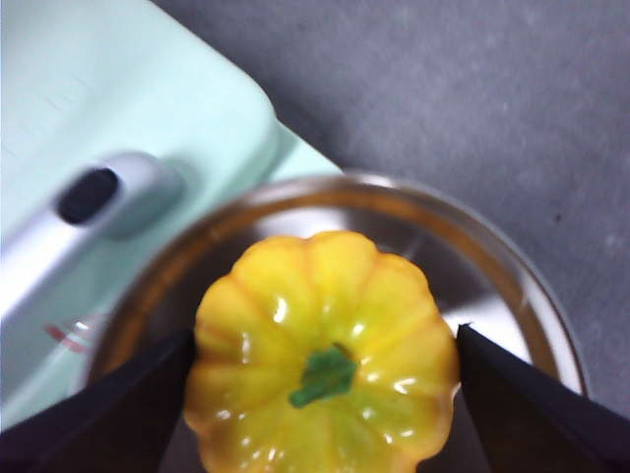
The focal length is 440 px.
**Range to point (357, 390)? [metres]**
0.099 metres

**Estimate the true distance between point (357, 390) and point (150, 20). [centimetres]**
19.6 centimetres

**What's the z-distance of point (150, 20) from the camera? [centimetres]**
20.9 centimetres

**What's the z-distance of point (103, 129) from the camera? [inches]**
7.7 inches

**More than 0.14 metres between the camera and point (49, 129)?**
yes

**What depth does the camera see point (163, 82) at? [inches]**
8.0 inches

